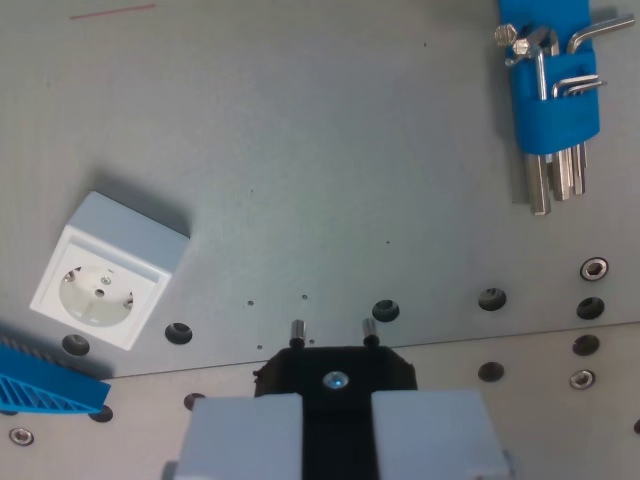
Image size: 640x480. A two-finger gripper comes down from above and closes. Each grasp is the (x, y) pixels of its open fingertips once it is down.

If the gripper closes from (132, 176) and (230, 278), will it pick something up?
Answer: No

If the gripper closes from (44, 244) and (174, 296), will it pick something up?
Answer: Yes

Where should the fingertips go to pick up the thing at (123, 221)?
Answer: [[42, 237], [178, 297]]

